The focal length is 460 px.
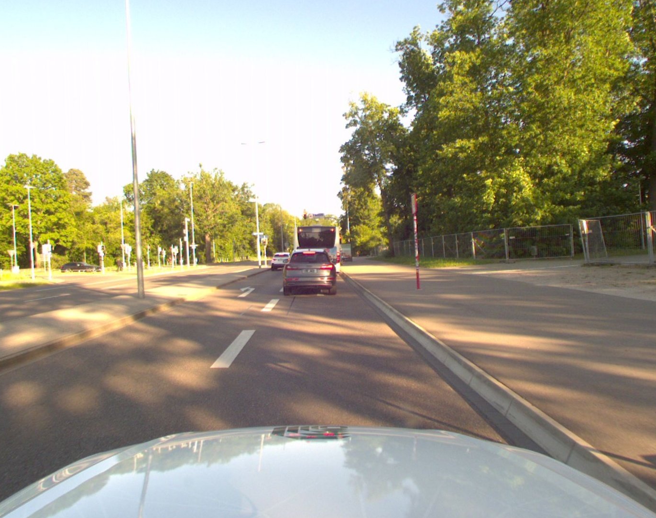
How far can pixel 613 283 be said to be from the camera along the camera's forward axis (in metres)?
12.7

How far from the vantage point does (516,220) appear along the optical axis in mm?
28026

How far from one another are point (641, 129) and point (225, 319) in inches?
1632

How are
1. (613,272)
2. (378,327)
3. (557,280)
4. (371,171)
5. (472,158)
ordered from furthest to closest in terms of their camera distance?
(371,171), (472,158), (613,272), (557,280), (378,327)

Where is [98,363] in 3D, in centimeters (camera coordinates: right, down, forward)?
(-325, 146, 644)

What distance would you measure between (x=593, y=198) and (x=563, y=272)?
1372 centimetres

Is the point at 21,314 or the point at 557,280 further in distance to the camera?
the point at 557,280

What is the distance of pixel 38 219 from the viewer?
77.1m

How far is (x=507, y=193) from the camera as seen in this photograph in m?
31.0

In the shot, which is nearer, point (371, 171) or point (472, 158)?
point (472, 158)

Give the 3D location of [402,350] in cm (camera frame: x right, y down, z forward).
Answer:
(113, 138, 715)

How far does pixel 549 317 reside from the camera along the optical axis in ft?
27.6

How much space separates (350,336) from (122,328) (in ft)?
15.9

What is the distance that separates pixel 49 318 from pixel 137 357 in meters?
4.73

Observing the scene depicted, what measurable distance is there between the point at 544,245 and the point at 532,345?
2491 centimetres

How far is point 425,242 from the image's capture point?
47540mm

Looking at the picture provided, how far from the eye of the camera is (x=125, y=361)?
21.5ft

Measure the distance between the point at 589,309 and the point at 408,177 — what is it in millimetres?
46449

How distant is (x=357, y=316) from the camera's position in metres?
11.1

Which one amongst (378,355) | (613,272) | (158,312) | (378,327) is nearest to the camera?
(378,355)

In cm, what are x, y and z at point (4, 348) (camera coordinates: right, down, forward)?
(-496, 135, 689)

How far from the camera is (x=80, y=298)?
16.8 metres

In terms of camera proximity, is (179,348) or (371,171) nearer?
(179,348)
